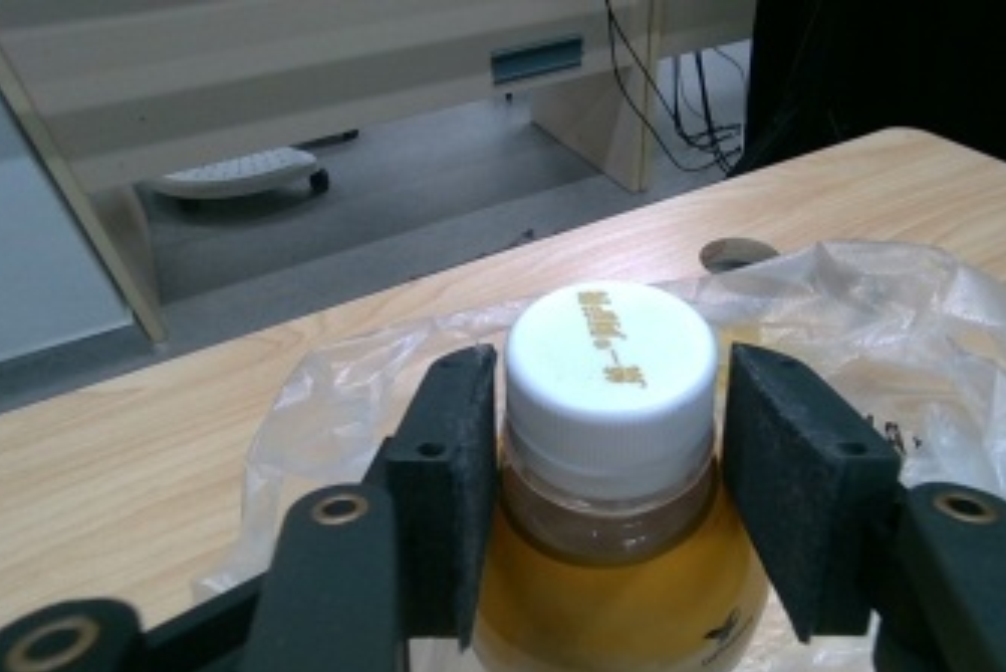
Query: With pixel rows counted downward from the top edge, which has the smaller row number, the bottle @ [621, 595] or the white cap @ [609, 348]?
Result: The white cap
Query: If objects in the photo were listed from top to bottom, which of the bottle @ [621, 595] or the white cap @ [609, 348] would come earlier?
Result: The white cap
